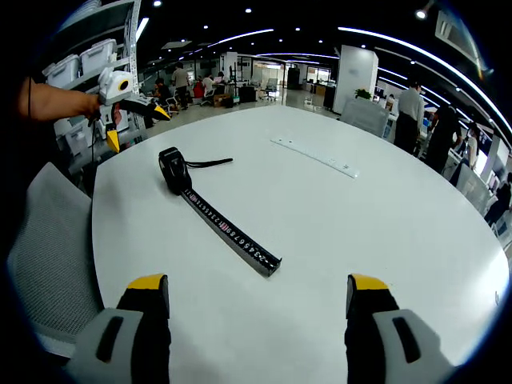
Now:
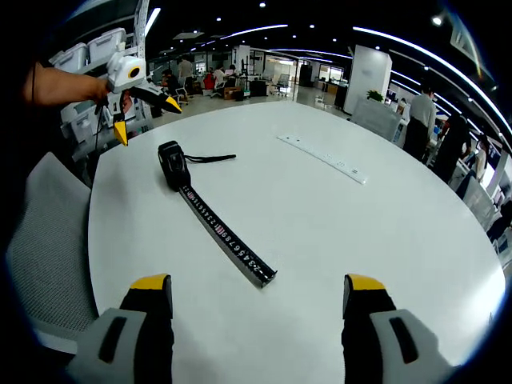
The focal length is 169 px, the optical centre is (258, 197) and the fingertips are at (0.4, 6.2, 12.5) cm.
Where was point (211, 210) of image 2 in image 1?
[214, 209]
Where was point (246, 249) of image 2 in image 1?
[250, 241]
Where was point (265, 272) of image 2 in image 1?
[270, 261]
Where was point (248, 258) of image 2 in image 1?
[253, 250]
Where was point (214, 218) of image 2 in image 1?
[218, 216]
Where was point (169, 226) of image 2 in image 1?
[173, 227]
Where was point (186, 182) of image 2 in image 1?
[187, 185]
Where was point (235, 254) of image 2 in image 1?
[241, 247]
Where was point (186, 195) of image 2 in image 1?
[189, 198]
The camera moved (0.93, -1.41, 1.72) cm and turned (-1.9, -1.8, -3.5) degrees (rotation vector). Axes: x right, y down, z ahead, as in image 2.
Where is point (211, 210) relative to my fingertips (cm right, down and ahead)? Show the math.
Match in image 1: (214, 209)
Lens distortion: small
Without the rotation = (214, 209) rotated by (1.9, 1.8, 3.5) degrees = (219, 201)
Parallax in y = 201 - 210 = -9 px, too small to triangulate
Depth by eye ≈ 26.6 cm
Right of the camera ≈ -7.6 cm
Down from the camera ≈ 2.0 cm
From the fingertips = (right, down, depth) - fingertips = (-7.6, 2.0, 26.6) - (0.4, 6.2, 12.5) = (-8.0, -4.2, 14.1) cm
Would closing now pinch that exact spot? no
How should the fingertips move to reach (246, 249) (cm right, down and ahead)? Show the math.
Match in image 1: (250, 241)
Lens distortion: too large to triangulate
Depth by eye ≈ 21.5 cm
Right of the camera ≈ -1.7 cm
Down from the camera ≈ 6.8 cm
From the fingertips = (right, down, depth) - fingertips = (-1.7, 6.8, 21.5) - (0.4, 6.2, 12.5) = (-2.1, 0.6, 9.0) cm
Would closing now pinch that exact spot? no
